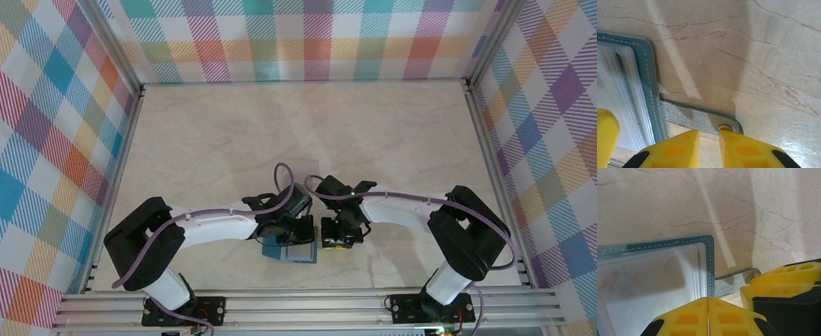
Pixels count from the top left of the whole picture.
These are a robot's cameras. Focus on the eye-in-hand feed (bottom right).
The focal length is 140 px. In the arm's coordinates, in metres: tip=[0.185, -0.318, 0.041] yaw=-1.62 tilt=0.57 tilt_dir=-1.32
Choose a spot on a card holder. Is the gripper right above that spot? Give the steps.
Card holder: pixel (709, 262)
Going straight down, the gripper lands at: (699, 295)
Offset right in the picture ≈ 0.012 m
Offset up in the picture ≈ 0.023 m
Picture right, in the arm's axes = (cos(yaw), sin(yaw)) = (cos(-1.62), sin(-1.62)) = (-0.049, -0.999)
Picture up, in the arm's axes = (-sin(yaw), cos(yaw)) = (0.999, -0.049)
Move = offset right · picture right + offset up · picture up = 0.012 · (-0.049, -0.999) + 0.023 · (0.999, -0.049) = (0.022, -0.013) m
Target = tip + move = (0.185, -0.318) + (0.022, -0.013) = (0.207, -0.331) m
Length of the move = √(0.022² + (-0.013)²) = 0.026 m
Lined up (within 0.02 m)? 0.026 ≥ 0.02, so no
